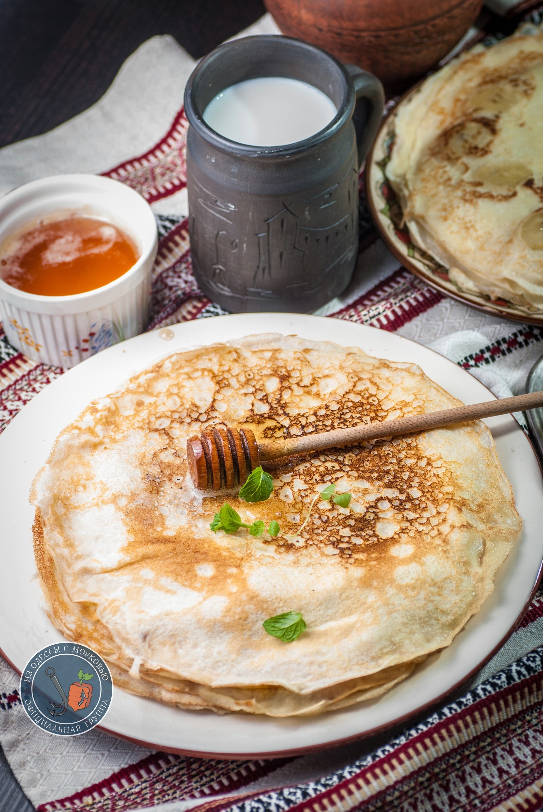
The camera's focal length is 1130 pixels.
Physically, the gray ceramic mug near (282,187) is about 13.6 centimeters in length.
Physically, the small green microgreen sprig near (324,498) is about 3.5 centimeters in length.
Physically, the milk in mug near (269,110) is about 6.7 centimeters in length.
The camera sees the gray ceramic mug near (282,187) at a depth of 54.4 centimeters.
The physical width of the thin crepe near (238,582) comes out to 20.9 centimeters.
